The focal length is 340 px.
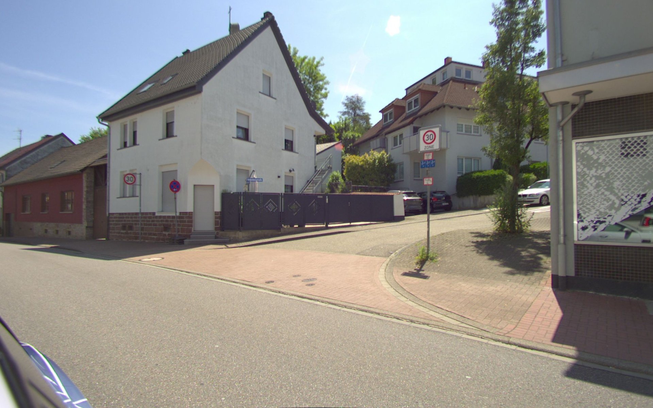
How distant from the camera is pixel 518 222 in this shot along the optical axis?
445 inches

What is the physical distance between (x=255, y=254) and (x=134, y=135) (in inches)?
485

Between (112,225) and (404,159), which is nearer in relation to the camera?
(112,225)

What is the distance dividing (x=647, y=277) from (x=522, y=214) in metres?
6.28

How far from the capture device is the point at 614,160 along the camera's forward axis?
5883 millimetres

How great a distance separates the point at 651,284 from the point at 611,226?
1.00m

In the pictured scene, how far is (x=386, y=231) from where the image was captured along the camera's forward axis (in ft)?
51.1

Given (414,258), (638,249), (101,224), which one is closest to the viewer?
(638,249)

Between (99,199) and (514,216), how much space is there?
23.4 meters

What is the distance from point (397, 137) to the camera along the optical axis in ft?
92.8

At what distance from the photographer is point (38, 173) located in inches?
1129

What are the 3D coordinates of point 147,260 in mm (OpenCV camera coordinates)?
(-6052, 1934, 11773)

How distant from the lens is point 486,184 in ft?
69.2

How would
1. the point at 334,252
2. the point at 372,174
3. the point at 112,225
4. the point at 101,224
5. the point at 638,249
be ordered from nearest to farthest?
the point at 638,249 → the point at 334,252 → the point at 112,225 → the point at 101,224 → the point at 372,174

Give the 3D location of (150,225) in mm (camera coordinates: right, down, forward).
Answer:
(-8885, 1152, 17633)

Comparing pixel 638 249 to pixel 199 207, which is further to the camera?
pixel 199 207

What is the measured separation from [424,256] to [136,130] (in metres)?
17.6

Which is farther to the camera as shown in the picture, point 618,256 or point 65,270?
point 65,270

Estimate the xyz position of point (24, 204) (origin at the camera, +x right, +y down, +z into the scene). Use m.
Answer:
(-25.48, 0.11, 29.18)

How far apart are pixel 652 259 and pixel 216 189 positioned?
49.1 feet

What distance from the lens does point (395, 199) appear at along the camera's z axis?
1825 centimetres

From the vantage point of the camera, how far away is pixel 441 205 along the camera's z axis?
21528mm

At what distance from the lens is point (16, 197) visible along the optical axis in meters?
30.0
